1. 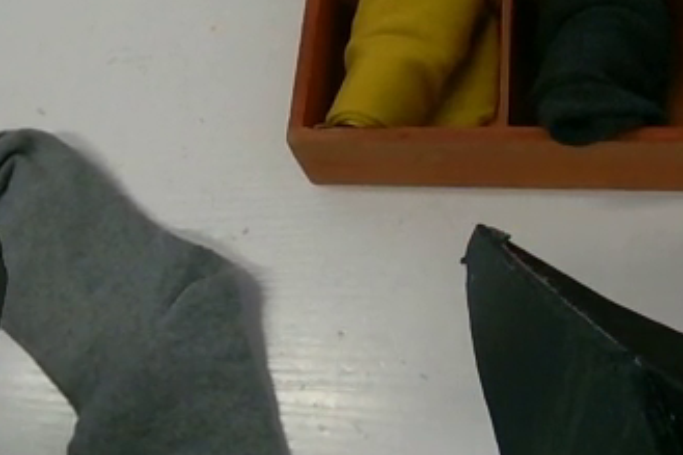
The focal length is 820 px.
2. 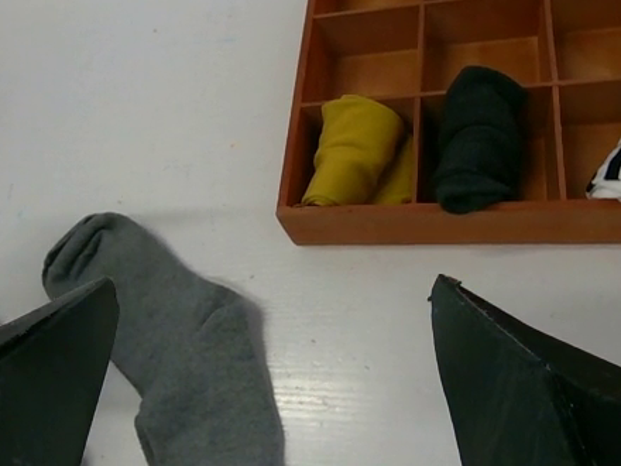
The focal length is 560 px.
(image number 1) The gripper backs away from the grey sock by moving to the right.
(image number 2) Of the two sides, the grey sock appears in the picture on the left.
